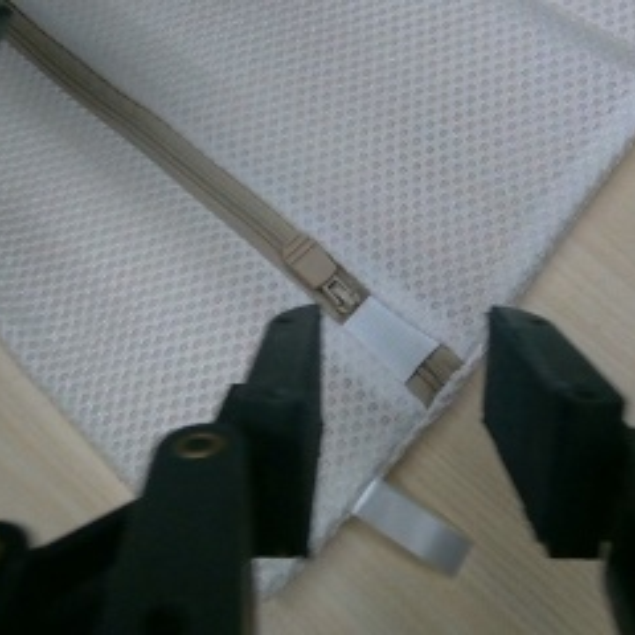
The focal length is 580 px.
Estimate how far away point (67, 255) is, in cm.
18.3
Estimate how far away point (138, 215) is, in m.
0.184
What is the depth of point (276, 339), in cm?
9.0
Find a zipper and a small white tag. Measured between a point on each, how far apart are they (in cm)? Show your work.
Zipper: pixel (284, 244), depth ~ 17.6 cm
Small white tag: pixel (414, 527), depth ~ 15.1 cm
Offset across the image ~ 8.6 cm
Depth offset = 17.6 - 15.1 = 2.5 cm
Straight-line distance = sqrt(offset across the image**2 + depth offset**2) = sqrt(8.6**2 + 2.5**2) = 9.0 cm
